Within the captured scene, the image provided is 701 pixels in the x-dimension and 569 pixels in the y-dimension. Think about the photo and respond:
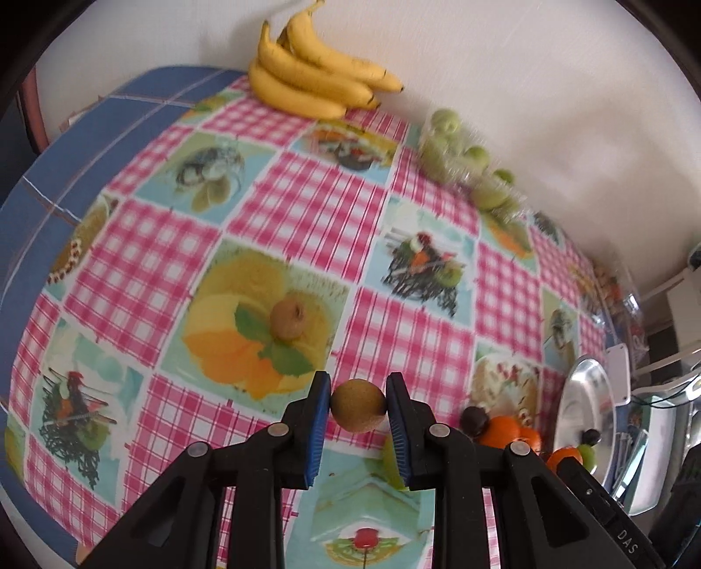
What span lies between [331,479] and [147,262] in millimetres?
215

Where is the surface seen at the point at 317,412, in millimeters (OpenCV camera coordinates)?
(-12, 35, 84)

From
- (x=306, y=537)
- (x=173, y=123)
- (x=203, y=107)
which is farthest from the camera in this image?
(x=203, y=107)

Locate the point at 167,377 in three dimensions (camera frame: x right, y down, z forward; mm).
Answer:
(-128, 47, 146)

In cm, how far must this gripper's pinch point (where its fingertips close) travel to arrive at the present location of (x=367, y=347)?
7.2

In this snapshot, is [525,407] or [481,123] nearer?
[525,407]

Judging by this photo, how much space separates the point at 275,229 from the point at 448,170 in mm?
209

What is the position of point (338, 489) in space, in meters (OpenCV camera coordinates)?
(-0.012, 0.126, 0.156)

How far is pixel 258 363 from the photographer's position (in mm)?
172

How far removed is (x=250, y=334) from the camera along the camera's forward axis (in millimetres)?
177

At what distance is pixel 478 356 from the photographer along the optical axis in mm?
232

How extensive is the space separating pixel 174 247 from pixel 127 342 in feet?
0.28

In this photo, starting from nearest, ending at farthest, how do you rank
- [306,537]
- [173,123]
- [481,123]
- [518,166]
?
1. [306,537]
2. [173,123]
3. [481,123]
4. [518,166]

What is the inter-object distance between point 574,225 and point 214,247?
0.61 meters

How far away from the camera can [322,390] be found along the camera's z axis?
0.10m

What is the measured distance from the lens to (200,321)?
168 mm

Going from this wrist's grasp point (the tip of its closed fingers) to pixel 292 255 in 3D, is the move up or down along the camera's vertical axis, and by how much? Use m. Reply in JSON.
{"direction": "up", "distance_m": 0.077}

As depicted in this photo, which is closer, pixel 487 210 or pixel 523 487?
pixel 523 487

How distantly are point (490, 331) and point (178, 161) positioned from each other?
1.208 ft

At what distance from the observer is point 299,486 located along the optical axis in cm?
6.2

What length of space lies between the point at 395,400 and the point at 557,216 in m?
0.53

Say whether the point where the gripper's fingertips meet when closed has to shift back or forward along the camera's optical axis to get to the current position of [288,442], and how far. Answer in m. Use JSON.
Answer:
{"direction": "back", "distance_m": 0.060}

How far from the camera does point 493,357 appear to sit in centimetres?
23.8

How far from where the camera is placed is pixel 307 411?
8.4 centimetres

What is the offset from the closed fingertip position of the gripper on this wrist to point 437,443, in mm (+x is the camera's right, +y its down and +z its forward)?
(24, 4, -63)

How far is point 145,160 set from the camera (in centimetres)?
19.1

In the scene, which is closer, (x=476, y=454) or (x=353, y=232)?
(x=476, y=454)
